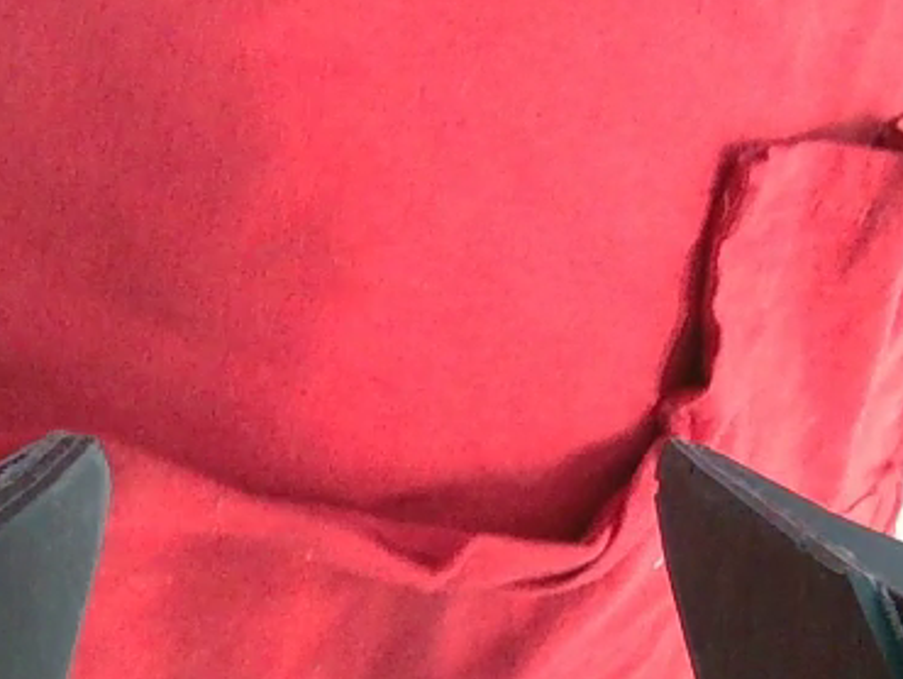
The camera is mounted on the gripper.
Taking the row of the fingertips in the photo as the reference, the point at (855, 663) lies below it.
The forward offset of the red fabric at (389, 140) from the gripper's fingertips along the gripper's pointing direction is 3.1 inches.
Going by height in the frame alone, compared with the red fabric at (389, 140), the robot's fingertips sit lower.
